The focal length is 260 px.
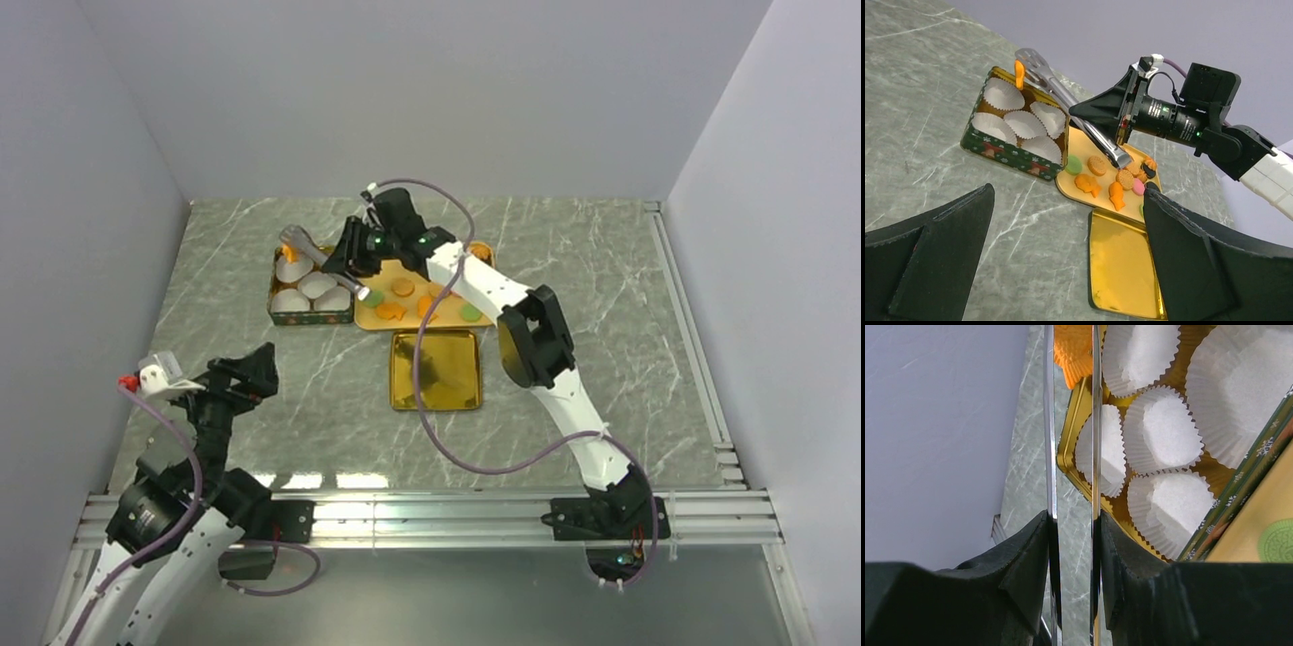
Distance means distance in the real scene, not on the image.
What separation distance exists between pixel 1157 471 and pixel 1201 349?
0.287 ft

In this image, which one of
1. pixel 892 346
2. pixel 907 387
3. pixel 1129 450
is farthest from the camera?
pixel 907 387

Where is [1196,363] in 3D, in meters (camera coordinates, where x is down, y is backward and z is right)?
(-0.081, -0.176, 0.076)

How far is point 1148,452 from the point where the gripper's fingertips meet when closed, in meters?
0.10

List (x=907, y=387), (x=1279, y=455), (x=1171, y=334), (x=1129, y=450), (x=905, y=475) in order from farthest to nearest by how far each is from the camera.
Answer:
(x=905, y=475) → (x=907, y=387) → (x=1129, y=450) → (x=1171, y=334) → (x=1279, y=455)

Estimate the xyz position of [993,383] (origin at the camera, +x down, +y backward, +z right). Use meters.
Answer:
(-0.179, -0.464, -0.160)

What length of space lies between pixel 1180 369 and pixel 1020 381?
14.19 inches

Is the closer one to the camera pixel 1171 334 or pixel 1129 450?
pixel 1171 334

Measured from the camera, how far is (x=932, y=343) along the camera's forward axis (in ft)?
1.26

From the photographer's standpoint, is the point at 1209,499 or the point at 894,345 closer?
the point at 1209,499

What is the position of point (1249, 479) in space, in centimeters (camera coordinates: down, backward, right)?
(-0.3, -14.6, 9.3)

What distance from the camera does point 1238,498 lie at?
0.16 metres

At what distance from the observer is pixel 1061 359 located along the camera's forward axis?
16.6 cm

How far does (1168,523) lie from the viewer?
9.05 inches

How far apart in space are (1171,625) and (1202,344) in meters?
0.19

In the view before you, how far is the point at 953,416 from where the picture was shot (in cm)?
46.3

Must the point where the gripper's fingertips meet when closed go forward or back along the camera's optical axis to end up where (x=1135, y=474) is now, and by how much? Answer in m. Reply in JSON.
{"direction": "forward", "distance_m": 0.079}

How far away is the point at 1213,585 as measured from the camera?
31 mm

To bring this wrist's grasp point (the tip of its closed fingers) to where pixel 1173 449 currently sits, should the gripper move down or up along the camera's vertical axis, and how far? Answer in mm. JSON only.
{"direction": "up", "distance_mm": 45}

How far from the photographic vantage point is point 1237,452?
0.530 feet

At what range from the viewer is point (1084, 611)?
0.38 m

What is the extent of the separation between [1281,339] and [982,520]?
0.65m

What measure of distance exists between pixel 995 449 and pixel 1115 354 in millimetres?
376

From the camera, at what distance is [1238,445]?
0.16 m

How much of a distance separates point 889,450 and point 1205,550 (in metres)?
0.50

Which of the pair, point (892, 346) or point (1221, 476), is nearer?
point (1221, 476)

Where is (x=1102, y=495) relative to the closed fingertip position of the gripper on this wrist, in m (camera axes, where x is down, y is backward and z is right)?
(-0.007, -0.114, 0.024)
